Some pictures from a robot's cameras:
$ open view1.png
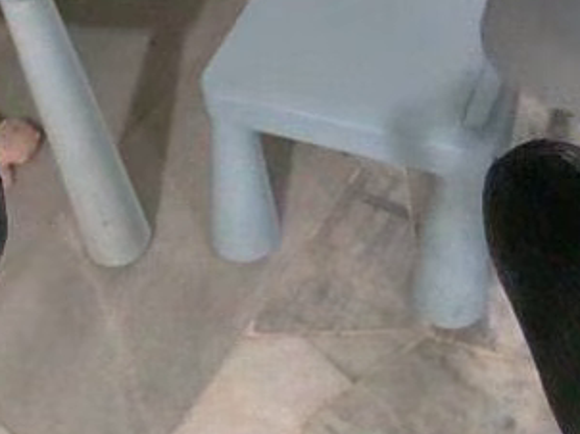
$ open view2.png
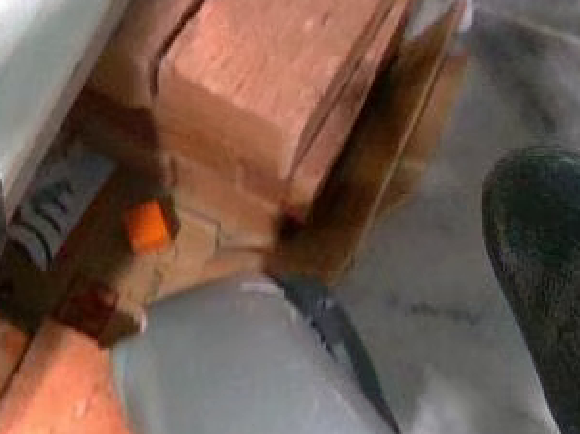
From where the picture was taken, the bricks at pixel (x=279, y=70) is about 44 centimeters away.
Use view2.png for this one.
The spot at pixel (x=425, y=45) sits 63 centimeters from the camera.
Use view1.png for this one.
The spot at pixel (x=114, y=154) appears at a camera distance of 86 centimeters.
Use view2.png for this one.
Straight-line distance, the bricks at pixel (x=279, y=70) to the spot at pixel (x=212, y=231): 18 centimeters.
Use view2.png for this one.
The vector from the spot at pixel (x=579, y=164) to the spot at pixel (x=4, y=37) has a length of 34 centimeters.
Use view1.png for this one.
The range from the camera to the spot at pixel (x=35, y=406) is 90 centimeters.
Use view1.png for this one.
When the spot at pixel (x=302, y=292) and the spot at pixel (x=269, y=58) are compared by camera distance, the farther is the spot at pixel (x=302, y=292).
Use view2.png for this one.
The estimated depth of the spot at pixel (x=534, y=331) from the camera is 10 centimeters.
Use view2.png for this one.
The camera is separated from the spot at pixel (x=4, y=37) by 37 centimeters.
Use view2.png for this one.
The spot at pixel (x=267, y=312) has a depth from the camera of 24 centimeters.
